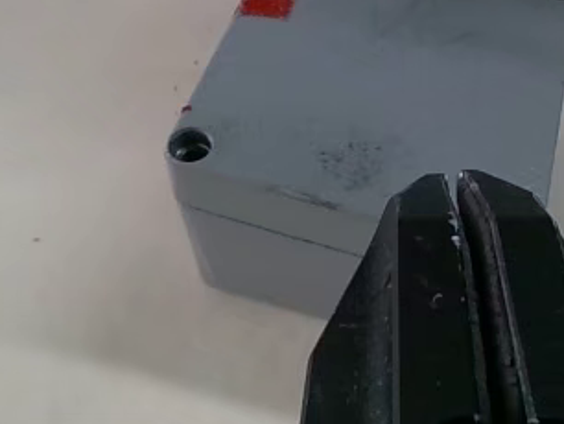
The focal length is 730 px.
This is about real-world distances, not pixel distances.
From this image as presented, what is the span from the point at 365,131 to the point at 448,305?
0.251 ft

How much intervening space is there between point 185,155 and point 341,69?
36mm

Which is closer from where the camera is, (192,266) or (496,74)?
(496,74)

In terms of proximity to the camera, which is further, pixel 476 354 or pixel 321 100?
pixel 321 100

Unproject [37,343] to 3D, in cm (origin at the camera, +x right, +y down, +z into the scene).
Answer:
(-5.6, 3.0, 18.1)

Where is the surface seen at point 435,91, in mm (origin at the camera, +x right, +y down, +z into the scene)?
(32, -25, 146)

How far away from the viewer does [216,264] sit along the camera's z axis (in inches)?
6.75

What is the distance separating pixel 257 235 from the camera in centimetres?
15.0

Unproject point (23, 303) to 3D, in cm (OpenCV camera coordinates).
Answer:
(-6.1, 2.1, 18.5)

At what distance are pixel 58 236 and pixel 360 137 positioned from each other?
0.300ft

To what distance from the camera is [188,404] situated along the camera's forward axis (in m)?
0.173

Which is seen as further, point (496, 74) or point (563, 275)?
point (496, 74)

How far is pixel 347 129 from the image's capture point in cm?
14.0

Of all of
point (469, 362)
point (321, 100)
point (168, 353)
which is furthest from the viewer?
point (168, 353)

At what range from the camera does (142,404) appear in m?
0.173

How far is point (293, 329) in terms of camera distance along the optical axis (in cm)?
18.1

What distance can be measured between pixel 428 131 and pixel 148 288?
0.084 m

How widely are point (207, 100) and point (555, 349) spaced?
9.6cm

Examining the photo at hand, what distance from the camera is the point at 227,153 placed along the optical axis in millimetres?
137

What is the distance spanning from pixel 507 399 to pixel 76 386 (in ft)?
0.438

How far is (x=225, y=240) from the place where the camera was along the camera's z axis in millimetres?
157

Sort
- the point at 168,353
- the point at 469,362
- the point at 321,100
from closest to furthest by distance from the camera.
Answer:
the point at 469,362 → the point at 321,100 → the point at 168,353

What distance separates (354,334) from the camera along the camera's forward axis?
2.72 inches
